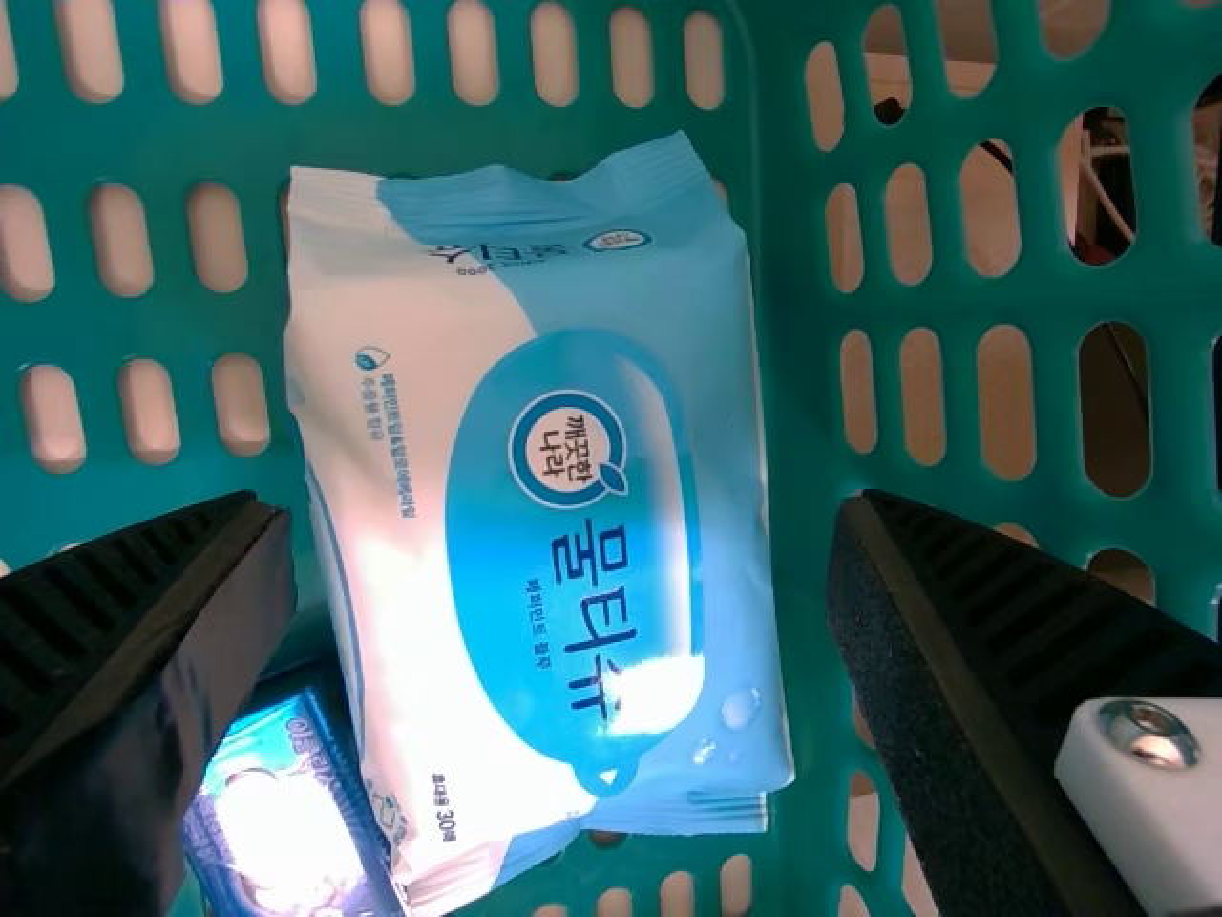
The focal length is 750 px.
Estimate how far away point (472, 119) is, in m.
0.16
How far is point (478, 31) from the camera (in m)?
0.16
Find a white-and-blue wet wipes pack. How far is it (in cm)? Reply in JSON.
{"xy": [520, 352], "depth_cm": 13.4}
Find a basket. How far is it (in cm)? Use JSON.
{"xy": [142, 352], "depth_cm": 15.2}
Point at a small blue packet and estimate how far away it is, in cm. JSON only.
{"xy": [281, 839], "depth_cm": 15.1}
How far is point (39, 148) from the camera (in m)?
0.14
